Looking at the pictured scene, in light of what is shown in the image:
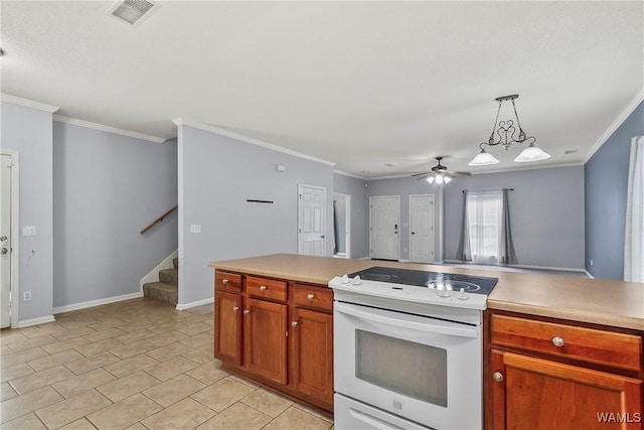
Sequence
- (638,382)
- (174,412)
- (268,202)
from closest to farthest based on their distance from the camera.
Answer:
(638,382) < (174,412) < (268,202)

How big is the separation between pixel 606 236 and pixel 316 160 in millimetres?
5376

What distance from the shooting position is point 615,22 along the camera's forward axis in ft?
6.80

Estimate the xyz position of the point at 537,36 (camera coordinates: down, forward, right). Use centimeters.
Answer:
(-132, 224, 160)

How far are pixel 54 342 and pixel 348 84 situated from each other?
3.96 metres

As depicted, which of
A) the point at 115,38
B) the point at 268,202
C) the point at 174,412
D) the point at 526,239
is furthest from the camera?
the point at 526,239

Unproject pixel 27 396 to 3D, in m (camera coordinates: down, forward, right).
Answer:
(1.27, 2.12, -2.06)

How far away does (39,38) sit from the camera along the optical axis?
2287 mm

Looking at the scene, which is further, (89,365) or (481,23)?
(89,365)

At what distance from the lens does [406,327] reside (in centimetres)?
147

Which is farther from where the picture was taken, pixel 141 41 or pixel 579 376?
pixel 141 41

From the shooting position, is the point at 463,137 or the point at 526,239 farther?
the point at 526,239

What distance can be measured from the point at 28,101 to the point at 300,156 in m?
4.12

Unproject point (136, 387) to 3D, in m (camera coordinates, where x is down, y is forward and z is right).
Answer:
(1.28, 2.24, -1.38)

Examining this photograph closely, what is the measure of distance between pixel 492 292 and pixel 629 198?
3197 millimetres

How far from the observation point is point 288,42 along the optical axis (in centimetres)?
236

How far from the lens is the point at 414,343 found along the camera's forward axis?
150 cm

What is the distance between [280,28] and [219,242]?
3335 millimetres

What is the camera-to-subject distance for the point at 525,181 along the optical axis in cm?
780

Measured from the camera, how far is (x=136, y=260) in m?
4.90

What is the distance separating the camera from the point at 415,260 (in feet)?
29.6

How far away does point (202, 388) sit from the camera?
87.6 inches

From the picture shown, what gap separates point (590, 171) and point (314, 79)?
22.1 ft
